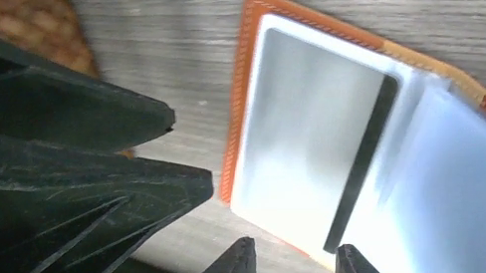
L/R offset to the card holder @ (386, 161) from the tips in centimetres?

Should be 3.4 cm right.

How far does the arm still need to advance before the fingertips are even with the card holder @ (386, 161) in centimetres?

Looks like 3.0 cm.

